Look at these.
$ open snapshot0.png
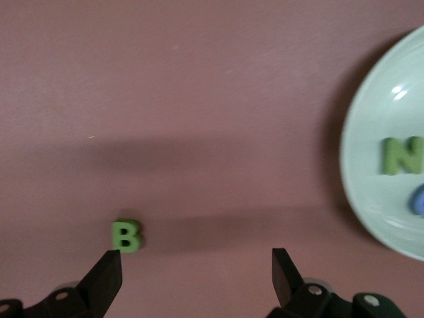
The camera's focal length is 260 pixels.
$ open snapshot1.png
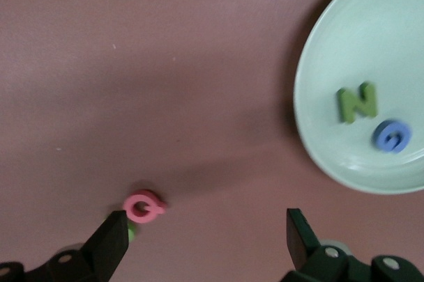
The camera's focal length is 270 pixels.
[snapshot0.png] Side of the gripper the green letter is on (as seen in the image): left
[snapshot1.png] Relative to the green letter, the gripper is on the left.
